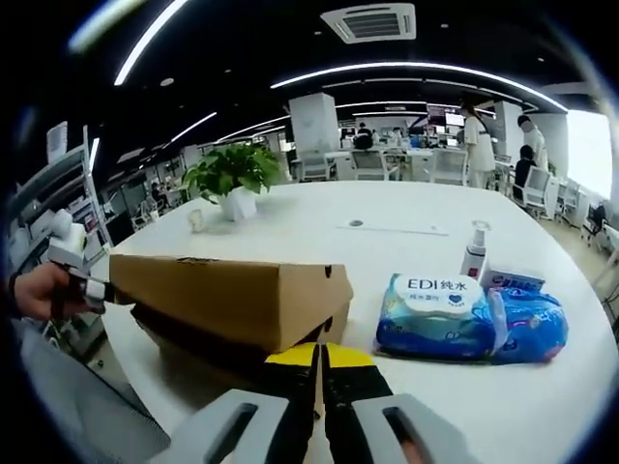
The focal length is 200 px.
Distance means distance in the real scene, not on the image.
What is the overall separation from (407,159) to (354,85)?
3450 millimetres

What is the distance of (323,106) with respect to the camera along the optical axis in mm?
4477

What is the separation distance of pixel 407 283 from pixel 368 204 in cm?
50.8

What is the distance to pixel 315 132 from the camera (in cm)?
482.7

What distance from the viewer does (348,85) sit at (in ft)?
13.537

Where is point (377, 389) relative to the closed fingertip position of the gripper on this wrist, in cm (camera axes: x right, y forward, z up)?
(1.1, -6.5, 0.2)

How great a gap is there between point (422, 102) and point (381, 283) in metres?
6.382

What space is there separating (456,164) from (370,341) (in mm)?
2605

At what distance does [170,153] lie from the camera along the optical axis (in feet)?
14.317

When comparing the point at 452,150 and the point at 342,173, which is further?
the point at 342,173

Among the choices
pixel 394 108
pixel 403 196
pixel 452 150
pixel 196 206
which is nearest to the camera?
pixel 403 196

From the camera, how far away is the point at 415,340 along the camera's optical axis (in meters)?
0.191

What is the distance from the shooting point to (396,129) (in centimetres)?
502.8

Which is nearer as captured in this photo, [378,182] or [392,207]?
[392,207]

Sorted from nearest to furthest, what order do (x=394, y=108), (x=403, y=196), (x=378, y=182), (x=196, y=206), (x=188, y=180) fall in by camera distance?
(x=188, y=180) < (x=403, y=196) < (x=378, y=182) < (x=196, y=206) < (x=394, y=108)

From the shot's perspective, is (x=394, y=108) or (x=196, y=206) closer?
(x=196, y=206)

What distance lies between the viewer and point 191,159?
4.999 metres

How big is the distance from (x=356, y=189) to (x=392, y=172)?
1876 mm

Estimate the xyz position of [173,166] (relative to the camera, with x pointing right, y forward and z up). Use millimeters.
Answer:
(-4369, 4588, 2466)

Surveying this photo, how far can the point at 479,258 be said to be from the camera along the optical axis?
0.220 m

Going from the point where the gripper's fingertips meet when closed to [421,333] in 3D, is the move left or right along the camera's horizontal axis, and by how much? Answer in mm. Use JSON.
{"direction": "right", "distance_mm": 96}

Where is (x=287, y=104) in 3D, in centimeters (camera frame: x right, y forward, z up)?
(-90.2, 463.1, 404.0)

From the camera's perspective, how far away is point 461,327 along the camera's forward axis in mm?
165

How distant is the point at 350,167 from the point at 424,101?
4.059 metres

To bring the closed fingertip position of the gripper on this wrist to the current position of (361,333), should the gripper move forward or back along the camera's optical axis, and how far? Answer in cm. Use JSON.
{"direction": "forward", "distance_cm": 11.9}

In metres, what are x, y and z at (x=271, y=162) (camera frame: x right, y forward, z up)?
(-0.181, 0.698, 0.321)

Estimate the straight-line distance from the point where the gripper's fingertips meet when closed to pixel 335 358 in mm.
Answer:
37
